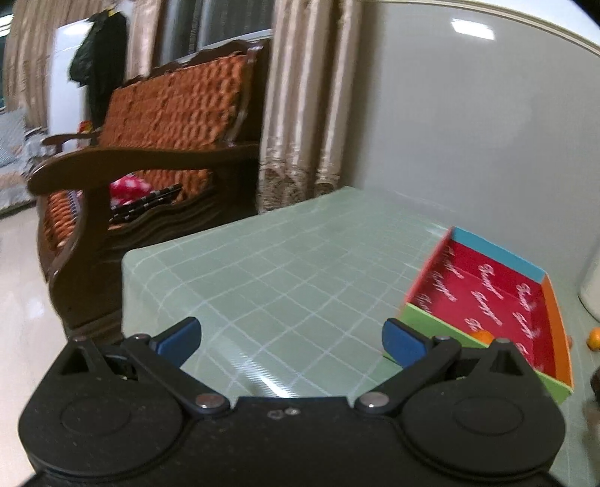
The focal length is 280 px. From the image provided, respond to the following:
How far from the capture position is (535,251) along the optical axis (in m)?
0.44

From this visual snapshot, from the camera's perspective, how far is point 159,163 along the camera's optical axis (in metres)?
0.51

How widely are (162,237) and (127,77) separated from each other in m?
1.52

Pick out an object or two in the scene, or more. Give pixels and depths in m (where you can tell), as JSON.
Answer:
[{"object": "box", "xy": [488, 296], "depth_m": 0.301}, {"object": "orange", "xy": [484, 336]}]

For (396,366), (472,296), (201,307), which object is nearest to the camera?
(396,366)

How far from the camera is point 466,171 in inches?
19.84

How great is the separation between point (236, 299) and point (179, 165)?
1.397ft

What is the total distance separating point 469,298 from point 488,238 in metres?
0.31

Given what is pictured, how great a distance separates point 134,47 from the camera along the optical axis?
1.21 m

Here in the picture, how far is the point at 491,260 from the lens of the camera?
0.32m

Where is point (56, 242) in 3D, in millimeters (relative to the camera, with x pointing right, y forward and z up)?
(-558, 479, 26)

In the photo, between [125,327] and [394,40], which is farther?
[394,40]

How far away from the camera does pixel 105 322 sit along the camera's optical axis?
544 mm

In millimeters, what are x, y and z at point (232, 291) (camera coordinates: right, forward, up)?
(-60, 265, -37)

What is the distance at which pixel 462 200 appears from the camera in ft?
1.74

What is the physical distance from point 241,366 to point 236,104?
27.26 inches

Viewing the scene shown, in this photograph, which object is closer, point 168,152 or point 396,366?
point 396,366

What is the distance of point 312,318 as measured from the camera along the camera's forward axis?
0.25 m
